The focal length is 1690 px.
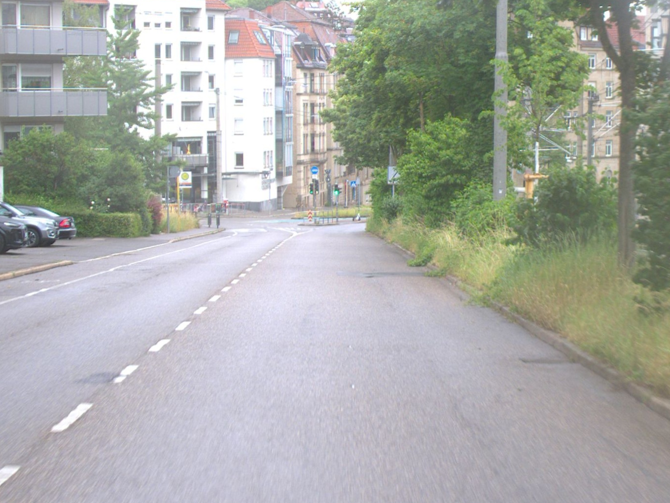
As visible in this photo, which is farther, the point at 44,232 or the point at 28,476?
the point at 44,232

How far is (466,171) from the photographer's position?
1768 inches

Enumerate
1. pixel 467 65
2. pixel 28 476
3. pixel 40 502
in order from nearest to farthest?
1. pixel 40 502
2. pixel 28 476
3. pixel 467 65

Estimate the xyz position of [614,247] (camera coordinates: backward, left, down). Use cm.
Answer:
(-2280, -377, -6)

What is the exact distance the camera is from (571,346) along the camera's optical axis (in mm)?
18021

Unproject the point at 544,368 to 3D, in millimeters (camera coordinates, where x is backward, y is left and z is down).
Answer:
(-15836, -1963, 1089)

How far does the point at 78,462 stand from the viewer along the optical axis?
9.77 metres

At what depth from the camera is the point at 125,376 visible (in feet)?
46.7

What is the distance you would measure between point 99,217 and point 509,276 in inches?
1911

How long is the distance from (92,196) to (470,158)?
32.9m

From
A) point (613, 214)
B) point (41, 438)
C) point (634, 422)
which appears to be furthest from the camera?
point (613, 214)

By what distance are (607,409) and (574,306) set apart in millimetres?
6727

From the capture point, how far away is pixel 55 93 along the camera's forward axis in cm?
7727

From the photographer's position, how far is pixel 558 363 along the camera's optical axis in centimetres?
1637

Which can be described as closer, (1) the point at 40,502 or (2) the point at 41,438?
(1) the point at 40,502

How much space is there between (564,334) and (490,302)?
22.9 feet

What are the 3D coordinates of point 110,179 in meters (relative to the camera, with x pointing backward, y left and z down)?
(-74.61, 9.92, -3.14)

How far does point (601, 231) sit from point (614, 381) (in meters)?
9.38

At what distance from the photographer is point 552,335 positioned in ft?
64.6

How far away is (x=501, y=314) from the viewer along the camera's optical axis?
23.2 meters

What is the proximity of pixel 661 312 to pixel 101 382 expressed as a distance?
5046mm

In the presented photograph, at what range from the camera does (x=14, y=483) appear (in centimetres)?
903
